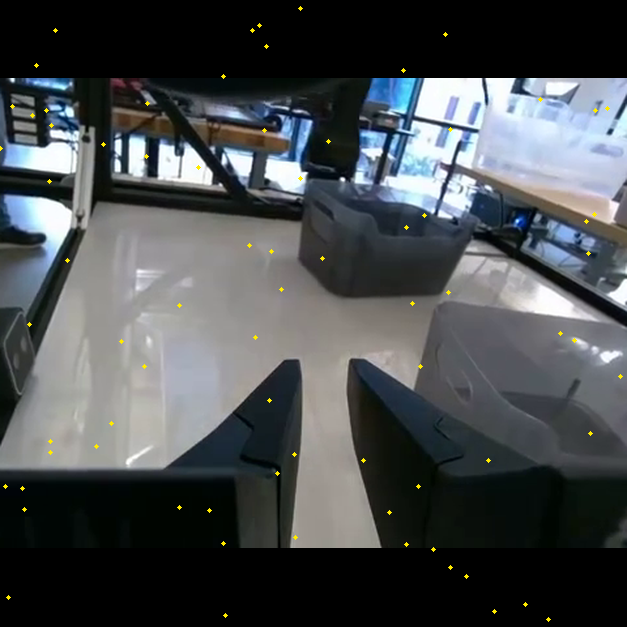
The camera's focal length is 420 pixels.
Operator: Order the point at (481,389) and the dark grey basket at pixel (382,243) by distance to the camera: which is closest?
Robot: the point at (481,389)
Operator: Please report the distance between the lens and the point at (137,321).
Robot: about 0.376 m
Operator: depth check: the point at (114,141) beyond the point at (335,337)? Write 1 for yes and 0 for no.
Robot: 1
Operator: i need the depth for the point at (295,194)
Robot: about 0.752 m
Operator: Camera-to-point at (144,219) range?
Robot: about 0.580 m
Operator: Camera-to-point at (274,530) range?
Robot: about 0.055 m
